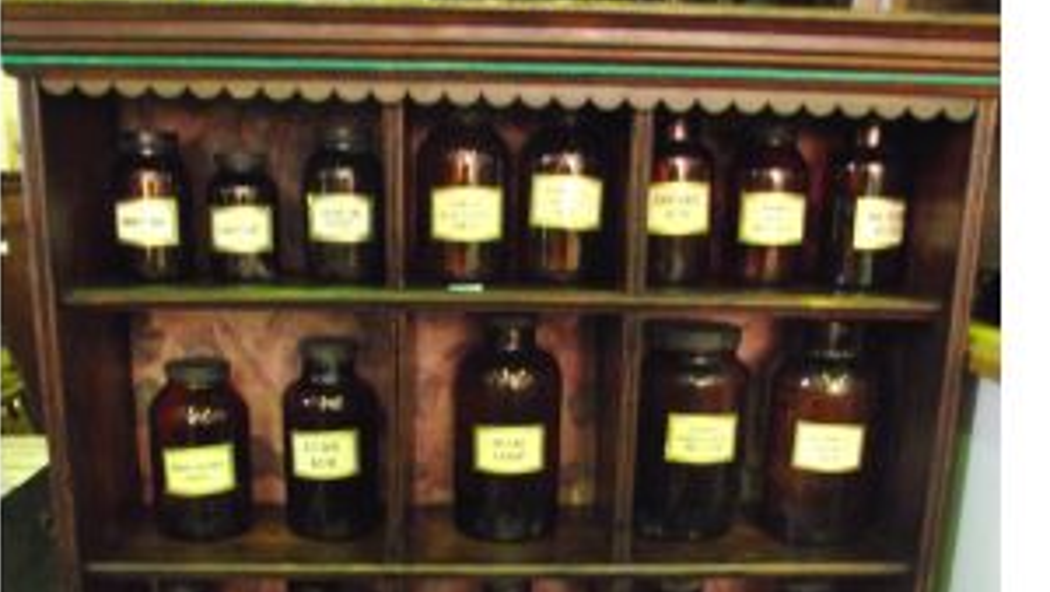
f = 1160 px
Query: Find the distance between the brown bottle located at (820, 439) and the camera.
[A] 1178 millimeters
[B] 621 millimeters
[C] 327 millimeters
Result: A
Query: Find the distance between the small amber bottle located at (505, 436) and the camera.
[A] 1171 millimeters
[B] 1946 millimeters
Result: A
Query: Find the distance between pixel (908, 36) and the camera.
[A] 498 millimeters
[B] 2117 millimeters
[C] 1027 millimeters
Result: C
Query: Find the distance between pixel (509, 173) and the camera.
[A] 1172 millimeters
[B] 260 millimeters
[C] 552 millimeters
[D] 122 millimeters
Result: A
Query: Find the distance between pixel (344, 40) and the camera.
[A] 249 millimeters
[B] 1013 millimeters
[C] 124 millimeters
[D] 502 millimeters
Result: B
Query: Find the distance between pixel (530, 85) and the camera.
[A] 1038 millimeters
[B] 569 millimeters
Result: A
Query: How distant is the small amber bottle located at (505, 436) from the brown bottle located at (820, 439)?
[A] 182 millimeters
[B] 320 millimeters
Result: B
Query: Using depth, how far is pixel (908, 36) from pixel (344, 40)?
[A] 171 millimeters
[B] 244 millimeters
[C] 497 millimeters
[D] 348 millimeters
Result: C
